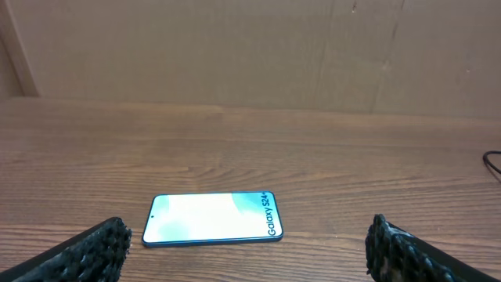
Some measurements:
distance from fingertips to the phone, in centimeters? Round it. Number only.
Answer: 22
